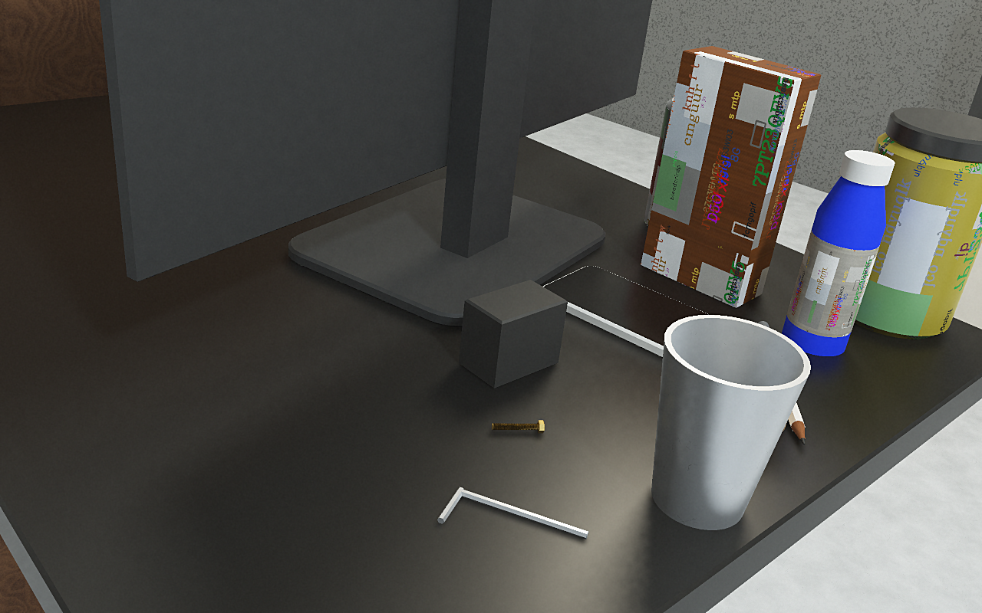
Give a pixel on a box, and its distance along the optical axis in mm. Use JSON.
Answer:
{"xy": [727, 171], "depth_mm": 633}

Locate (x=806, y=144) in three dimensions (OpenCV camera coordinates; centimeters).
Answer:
(106.6, -54.8, 304.9)

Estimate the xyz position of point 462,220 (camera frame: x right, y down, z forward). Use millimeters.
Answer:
(-21, -63, 657)

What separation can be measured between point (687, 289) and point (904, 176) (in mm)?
167

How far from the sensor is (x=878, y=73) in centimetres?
282.7

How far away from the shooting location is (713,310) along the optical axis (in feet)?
2.143

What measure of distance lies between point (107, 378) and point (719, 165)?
1.382ft

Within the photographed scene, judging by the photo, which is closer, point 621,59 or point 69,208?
point 69,208

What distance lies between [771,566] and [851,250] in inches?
38.57

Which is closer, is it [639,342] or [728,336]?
[728,336]

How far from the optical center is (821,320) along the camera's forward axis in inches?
23.55

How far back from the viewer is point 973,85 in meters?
2.657

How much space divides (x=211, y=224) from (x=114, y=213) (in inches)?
10.30

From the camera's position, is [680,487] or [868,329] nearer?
[680,487]

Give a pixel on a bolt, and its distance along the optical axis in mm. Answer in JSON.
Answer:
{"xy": [520, 426], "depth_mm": 496}

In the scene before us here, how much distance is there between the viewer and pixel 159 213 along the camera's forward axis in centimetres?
45.0

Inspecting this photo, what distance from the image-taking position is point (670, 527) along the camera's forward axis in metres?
0.441

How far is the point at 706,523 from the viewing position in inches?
17.31

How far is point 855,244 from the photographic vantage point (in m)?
0.571
